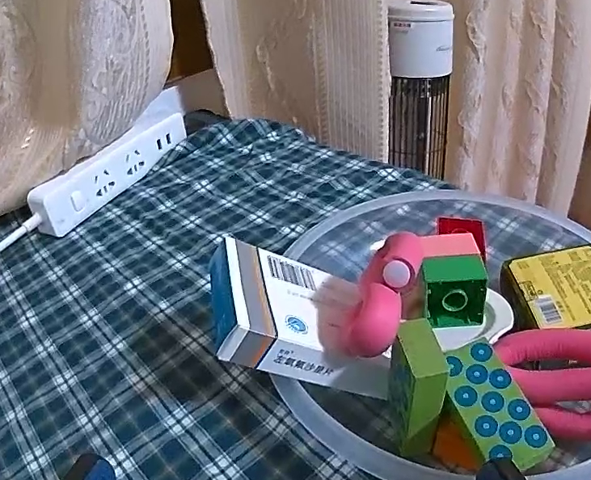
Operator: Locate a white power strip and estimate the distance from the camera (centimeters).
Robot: <106, 175>, 44.0 cm
